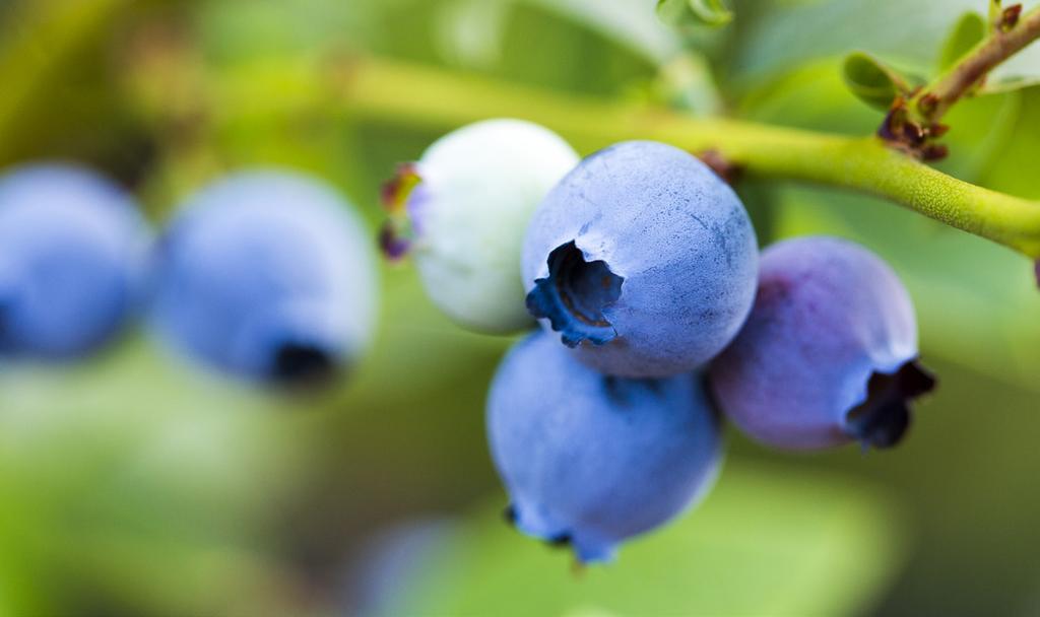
Input: If you measured straight from the blueberry seen at column 642, row 262 to the small green leaf seen at column 872, row 80 with a ruler, what would you get? Measure in centimeters. Format: JSON
Output: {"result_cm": 2.3}
Input: Straight-line distance, the blurred blue berry seen at column 596, row 447 to the point at column 649, row 311? Measure in centimeters. Format: JSON
Output: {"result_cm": 1.4}
Input: Can you measure the point at column 573, row 420 to the point at column 669, row 232? Measure in centimeters. Format: JSON
Output: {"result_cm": 1.7}
Input: How much distance separates the camera from the blueberry seen at column 642, row 262? Measure in centimeters. Format: JSON
Output: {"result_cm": 10.0}
Input: What is the depth value of the blurred blue berry seen at column 596, row 447? Measure in centimeters. Format: JSON
Output: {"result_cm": 11.1}
Input: Give the depth of the small green leaf seen at column 872, row 80 relative to the camera. Measure in centimeters. Format: JSON
Output: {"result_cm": 11.2}
Input: I want to know how far the point at column 554, row 229 is from the camera. Measure in centimeters. Format: JSON
Output: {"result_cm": 10.1}
